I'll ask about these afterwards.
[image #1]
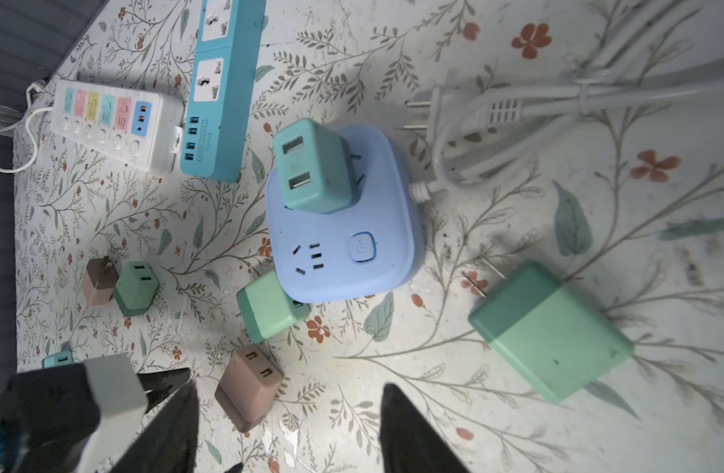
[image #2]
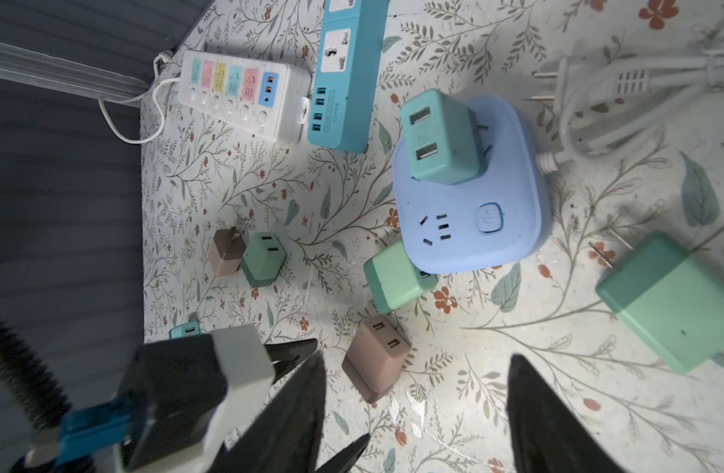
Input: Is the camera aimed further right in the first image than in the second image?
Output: Yes
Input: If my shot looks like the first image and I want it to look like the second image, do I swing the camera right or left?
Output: Left
